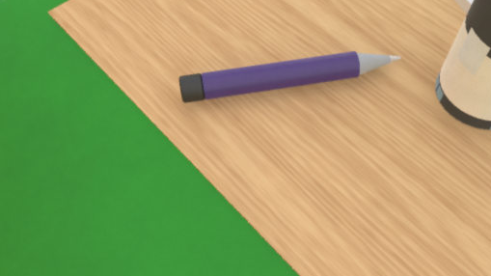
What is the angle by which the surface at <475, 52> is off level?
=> 90°
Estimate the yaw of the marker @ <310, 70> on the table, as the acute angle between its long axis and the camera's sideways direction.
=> 9°
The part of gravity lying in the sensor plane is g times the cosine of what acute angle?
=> 58°
